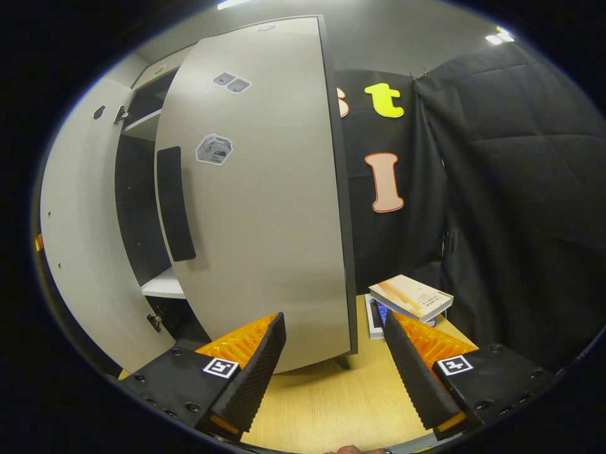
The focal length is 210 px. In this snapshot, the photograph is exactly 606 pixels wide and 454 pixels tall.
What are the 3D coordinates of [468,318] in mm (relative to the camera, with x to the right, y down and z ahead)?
(779, 513, 625)

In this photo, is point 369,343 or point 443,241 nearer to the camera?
point 369,343

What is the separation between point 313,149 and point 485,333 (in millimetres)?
1110

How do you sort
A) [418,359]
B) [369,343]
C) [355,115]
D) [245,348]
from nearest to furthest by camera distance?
[418,359]
[245,348]
[369,343]
[355,115]

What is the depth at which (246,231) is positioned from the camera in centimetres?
24.3

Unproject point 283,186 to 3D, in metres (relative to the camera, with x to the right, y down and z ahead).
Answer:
(-0.025, -0.057, 0.248)

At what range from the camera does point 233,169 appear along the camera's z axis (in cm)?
22.5

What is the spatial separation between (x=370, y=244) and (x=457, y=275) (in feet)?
1.624

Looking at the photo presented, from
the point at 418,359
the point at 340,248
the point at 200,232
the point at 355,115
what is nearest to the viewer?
the point at 418,359

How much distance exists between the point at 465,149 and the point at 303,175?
2.565 ft

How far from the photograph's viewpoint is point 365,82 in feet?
2.445

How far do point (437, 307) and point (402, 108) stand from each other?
104.2 centimetres

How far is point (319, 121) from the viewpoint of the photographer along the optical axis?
0.804ft

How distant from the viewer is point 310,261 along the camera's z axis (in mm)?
275

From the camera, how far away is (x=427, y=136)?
2.534 feet

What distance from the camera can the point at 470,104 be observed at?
0.431m

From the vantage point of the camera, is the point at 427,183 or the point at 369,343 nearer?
the point at 369,343

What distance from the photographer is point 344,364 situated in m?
0.411

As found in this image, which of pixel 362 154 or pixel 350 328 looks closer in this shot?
pixel 350 328

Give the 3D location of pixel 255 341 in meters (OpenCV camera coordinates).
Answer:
(-0.031, 0.077, 0.100)

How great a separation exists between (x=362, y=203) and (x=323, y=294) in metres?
0.604

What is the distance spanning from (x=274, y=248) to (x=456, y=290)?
0.958 metres

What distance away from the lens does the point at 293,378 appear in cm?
38.0
